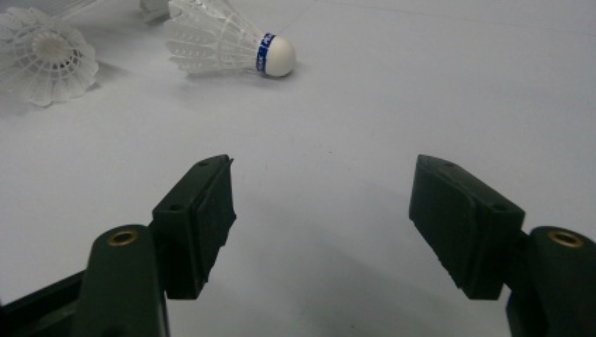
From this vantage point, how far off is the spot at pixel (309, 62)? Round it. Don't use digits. nine inches
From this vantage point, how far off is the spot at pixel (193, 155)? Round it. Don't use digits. seven inches
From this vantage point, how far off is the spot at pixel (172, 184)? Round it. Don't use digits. six inches
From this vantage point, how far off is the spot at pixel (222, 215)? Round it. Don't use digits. four inches
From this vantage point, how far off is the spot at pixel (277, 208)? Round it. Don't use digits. six inches
